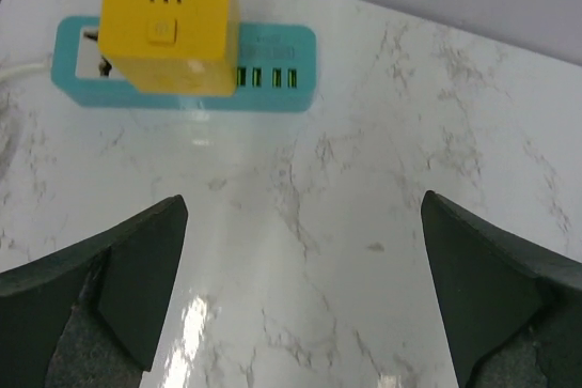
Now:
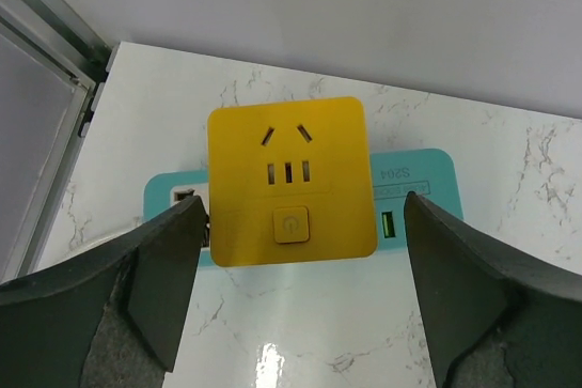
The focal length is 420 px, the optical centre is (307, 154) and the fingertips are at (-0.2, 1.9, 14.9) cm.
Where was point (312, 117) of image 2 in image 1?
out of view
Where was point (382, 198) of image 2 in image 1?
[254, 55]
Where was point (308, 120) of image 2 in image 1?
out of view
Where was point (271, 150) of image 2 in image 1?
out of view
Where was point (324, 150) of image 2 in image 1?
out of view
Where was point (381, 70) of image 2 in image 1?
out of view
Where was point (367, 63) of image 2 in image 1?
out of view
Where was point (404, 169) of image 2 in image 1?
[276, 37]
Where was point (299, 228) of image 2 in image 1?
[167, 31]
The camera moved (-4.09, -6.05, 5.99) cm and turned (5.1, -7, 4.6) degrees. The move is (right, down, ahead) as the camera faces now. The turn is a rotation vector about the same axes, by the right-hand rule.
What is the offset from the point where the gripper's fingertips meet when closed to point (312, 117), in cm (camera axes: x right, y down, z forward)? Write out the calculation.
In image 1: out of view, so can't triangulate
Depth ≈ 15.7 cm
Right of the camera = (x - centre x) × depth / focal length = (312 - 307) × 15.7 / 420 = 0.2 cm
Down from the camera = (y - centre y) × depth / focal length = (117 - 154) × 15.7 / 420 = -1.4 cm
From the fingertips = (right, down, depth) - fingertips = (0.2, -1.4, 15.7) - (-0.2, 1.9, 14.9) = (0.4, -3.3, 0.8) cm
Is that point where the fingertips would close? no
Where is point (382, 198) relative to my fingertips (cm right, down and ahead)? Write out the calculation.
In image 1: (254, 55)
Lens distortion: small
With the camera's turn undone = (254, 55) rotated by (-5.1, 7, -4.6) degrees = (300, 97)
Shift in y = 97 - 198 = -101 px
Pixels from centre = 97 - 154 = -57 px
Depth = (focal length × move down - pixels from centre × move ahead) / shift = (420 × (-6.05) - (-57) × 5.99) / (-101) = (-2541 - (-341.43)) / (-101) = -2199.57 / (-101) = 21.8 cm
Right of the camera = (x - centre x) × depth / focal length = (382 - 307) × 21.8 / 420 = 3.9 cm
Down from the camera = (y - centre y) × depth / focal length = (198 - 154) × 21.8 / 420 = 2.3 cm
From the fingertips = (right, down, depth) - fingertips = (3.9, 2.3, 21.8) - (-0.2, 1.9, 14.9) = (4.1, 0.4, 6.9) cm
Is that point where the fingertips would close? no
